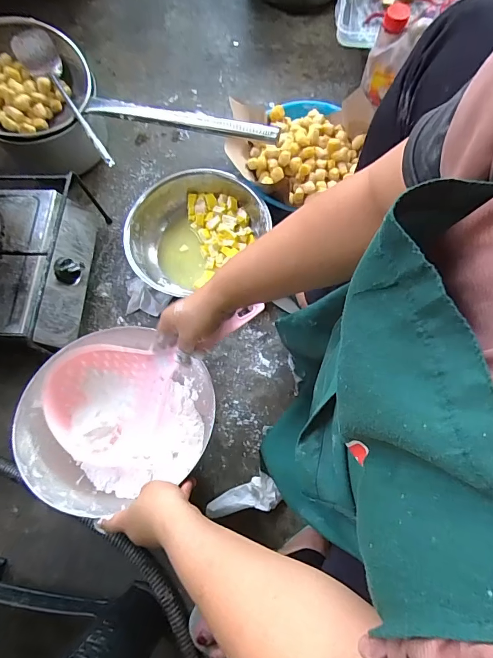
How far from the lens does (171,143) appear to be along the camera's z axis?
85.0cm

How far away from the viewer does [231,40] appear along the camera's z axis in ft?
3.101

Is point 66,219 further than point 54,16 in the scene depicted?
No

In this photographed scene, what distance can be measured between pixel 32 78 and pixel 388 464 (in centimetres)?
91.3

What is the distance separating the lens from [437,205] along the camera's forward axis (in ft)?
0.645

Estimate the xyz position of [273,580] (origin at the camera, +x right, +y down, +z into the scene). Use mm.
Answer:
(21, 192, 289)

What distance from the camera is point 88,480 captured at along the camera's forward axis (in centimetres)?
57.3

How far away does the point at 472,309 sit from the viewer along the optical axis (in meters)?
0.198

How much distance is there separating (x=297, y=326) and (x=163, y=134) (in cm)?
56.9

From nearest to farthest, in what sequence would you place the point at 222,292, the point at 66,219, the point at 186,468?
1. the point at 222,292
2. the point at 186,468
3. the point at 66,219

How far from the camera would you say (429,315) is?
17.7 centimetres

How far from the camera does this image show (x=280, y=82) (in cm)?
89.7

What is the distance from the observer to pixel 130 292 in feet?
2.394

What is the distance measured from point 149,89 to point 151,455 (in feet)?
2.679

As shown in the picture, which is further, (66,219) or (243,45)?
(243,45)

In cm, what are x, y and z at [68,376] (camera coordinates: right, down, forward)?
(-25.9, 6.9, 55.5)

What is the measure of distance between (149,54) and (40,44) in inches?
11.01

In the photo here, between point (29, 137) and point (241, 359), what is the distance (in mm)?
564

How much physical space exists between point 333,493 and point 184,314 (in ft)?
0.849

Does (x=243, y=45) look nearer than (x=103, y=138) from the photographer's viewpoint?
No

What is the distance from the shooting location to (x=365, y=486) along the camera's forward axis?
0.223m

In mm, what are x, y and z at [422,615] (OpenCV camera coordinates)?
(73, 118, 156)

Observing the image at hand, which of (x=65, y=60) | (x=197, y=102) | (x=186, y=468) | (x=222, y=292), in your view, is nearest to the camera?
(x=222, y=292)
